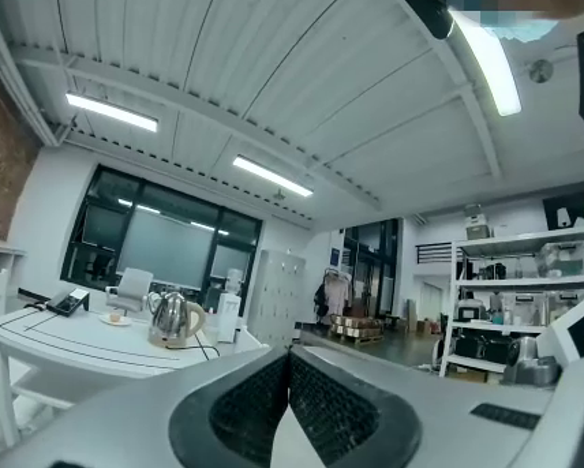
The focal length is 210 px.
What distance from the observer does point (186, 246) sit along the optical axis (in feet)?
12.240

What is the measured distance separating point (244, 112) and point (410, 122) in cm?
177.5

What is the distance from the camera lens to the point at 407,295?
7083 mm

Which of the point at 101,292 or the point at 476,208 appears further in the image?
the point at 101,292

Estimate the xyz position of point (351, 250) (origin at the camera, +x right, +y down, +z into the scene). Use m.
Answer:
(1.832, 0.499, 6.203)

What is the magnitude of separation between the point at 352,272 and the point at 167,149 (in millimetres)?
5645

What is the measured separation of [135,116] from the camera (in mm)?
1732

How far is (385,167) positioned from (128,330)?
3056mm

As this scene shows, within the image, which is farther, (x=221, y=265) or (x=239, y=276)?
(x=221, y=265)

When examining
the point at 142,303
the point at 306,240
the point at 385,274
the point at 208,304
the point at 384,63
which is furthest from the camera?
the point at 385,274

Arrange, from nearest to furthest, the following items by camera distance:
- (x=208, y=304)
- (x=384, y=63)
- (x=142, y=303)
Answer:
1. (x=384, y=63)
2. (x=142, y=303)
3. (x=208, y=304)

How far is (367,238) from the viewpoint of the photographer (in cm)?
680.5

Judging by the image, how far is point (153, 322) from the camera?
0.652m

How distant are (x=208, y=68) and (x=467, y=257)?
367.0 cm

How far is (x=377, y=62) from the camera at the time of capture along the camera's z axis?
133.0cm

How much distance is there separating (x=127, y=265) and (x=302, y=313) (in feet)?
12.275

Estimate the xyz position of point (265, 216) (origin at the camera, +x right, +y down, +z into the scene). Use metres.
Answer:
(-0.589, -0.397, 4.533)

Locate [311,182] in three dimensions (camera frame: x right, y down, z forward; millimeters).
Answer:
(332, -868, 3385)

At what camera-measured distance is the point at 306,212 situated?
184.94 inches

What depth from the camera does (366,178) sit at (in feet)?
9.697

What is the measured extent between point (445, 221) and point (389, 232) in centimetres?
242.2

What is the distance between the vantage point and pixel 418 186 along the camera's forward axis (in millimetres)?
2815

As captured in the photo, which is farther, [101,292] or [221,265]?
[221,265]
